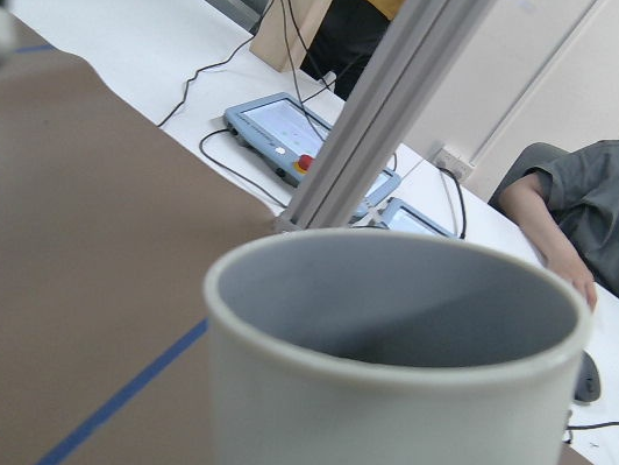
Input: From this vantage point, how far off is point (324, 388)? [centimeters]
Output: 8.7 cm.
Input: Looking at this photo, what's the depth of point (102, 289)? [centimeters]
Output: 44.4 cm.
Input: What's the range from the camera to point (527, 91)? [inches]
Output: 86.7 in.
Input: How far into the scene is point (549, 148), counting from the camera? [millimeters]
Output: 1341 mm.
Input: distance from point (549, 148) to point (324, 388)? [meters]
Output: 1.409 m.
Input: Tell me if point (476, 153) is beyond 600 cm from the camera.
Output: Nope.
